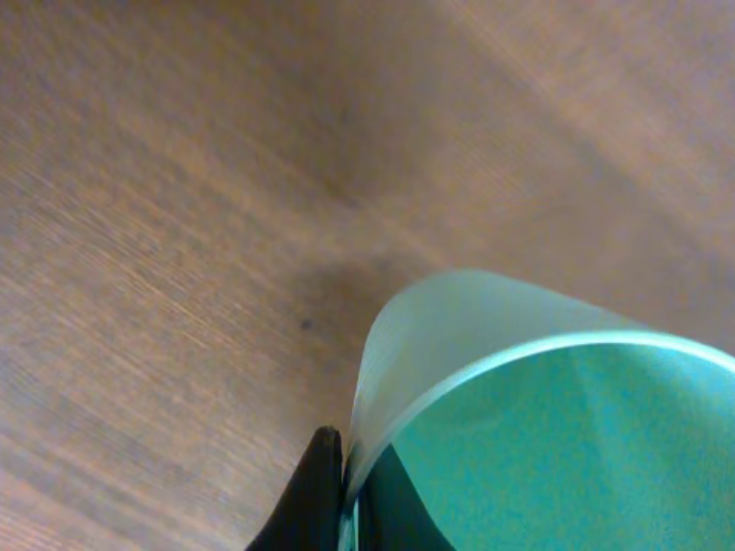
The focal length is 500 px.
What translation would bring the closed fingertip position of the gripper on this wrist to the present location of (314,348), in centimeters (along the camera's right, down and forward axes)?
(-2.0, -0.2, 12.3)

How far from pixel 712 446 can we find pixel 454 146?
164 mm

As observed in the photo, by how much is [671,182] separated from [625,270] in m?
0.054

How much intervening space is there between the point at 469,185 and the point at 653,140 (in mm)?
108

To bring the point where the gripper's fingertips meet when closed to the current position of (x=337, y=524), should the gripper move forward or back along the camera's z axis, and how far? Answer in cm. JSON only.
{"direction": "back", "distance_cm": 2.9}

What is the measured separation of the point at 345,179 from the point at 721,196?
0.209 m

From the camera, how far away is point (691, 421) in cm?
10.6

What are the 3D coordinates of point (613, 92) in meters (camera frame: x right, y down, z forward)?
(0.124, -0.093, 0.254)

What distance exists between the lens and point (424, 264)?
0.755 ft

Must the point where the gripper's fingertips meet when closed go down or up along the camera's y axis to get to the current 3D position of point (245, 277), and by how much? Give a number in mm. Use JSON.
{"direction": "up", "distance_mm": 33}

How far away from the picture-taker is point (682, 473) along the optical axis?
107 mm

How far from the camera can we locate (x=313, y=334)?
0.715 ft

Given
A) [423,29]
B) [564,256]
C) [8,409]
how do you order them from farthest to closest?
1. [564,256]
2. [423,29]
3. [8,409]

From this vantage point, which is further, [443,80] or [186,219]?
[443,80]

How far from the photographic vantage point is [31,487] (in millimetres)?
191

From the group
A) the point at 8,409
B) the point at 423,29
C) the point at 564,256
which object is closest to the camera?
the point at 8,409

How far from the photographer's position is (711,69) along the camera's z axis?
269 millimetres

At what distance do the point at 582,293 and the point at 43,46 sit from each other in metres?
0.261

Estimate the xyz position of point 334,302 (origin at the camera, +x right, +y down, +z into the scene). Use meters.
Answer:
(-0.015, 0.012, 0.220)

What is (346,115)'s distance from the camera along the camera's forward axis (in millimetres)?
219

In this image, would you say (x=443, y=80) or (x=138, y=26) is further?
(x=443, y=80)

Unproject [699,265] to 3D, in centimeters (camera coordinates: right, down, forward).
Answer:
(17.8, -0.5, 27.0)

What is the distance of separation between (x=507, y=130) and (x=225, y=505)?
21.3cm

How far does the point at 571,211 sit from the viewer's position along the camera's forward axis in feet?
0.817

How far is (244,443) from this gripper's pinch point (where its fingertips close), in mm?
132

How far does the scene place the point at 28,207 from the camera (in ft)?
0.617

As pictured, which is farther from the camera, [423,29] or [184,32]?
[423,29]
